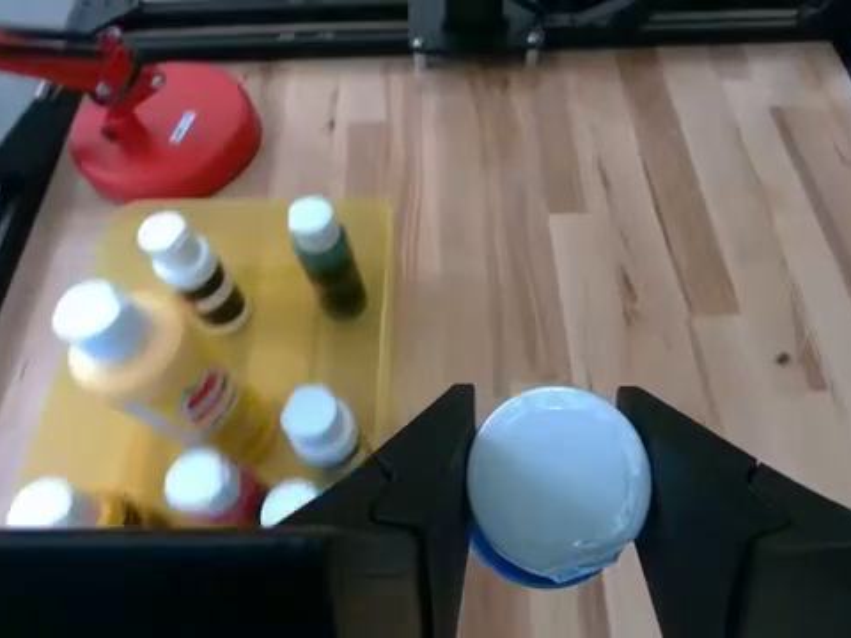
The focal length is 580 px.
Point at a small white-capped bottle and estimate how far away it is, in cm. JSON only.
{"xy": [183, 259], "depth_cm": 33.6}
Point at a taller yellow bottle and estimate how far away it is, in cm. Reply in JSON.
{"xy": [140, 362], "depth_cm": 24.6}
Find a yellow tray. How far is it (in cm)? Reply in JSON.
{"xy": [293, 348], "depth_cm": 40.6}
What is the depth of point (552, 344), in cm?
41.1
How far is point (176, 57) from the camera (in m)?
0.538
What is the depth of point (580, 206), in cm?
47.1
